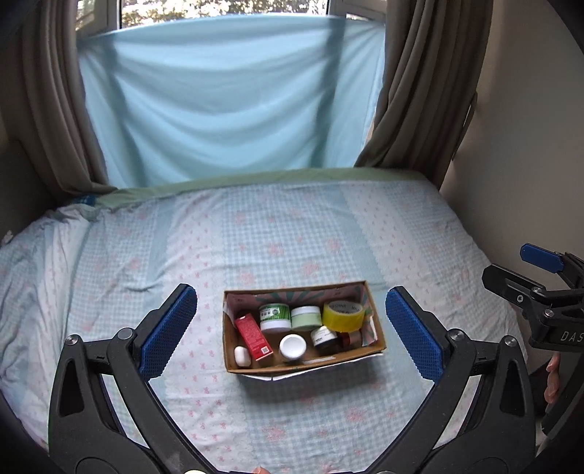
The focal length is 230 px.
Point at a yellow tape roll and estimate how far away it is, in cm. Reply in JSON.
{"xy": [342, 314], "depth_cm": 43.3}
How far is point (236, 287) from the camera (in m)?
0.546
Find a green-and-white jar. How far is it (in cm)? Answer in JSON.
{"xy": [275, 317], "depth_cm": 44.2}
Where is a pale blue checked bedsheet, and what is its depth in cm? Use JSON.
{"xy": [292, 237], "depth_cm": 66.0}
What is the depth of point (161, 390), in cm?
34.2
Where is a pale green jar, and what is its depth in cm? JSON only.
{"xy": [305, 317], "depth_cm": 44.9}
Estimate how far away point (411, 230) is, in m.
0.709
